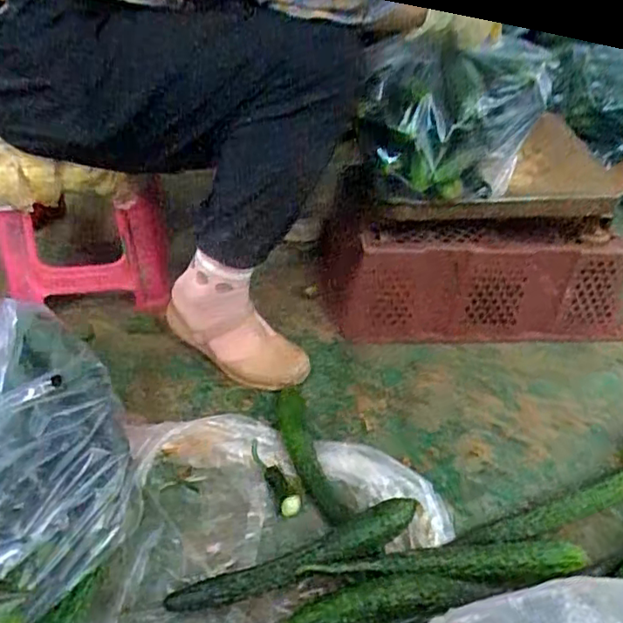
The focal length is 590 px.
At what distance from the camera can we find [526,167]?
0.885 m

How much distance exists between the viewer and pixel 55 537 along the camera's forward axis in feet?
1.684

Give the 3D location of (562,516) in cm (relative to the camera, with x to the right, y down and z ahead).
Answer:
(28.6, 23.3, 67.8)

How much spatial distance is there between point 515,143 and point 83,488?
0.645m

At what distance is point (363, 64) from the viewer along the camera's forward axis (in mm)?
823

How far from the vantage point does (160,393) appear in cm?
82.5

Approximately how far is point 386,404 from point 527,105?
43.2 cm

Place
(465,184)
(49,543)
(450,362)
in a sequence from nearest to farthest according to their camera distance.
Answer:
(49,543)
(465,184)
(450,362)

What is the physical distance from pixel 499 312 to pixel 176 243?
1.753 ft

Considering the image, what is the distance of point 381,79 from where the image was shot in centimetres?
77.3

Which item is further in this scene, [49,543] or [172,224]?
[172,224]

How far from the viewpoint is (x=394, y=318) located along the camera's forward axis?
939 mm

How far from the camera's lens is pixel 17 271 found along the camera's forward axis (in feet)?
3.121

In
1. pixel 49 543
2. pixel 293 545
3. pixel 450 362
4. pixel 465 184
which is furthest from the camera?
pixel 450 362

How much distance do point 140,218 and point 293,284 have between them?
10.79 inches

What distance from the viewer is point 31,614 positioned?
551mm

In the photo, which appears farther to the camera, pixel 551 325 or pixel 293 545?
pixel 551 325

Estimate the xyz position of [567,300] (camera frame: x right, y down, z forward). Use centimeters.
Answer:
(39.7, -1.7, 92.0)

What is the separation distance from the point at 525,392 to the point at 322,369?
28.9 cm

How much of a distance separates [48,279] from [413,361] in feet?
1.937

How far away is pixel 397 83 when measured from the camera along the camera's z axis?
0.782 meters

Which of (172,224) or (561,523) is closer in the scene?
(561,523)

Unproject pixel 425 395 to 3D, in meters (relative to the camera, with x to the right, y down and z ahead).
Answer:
(0.158, 0.117, 0.822)
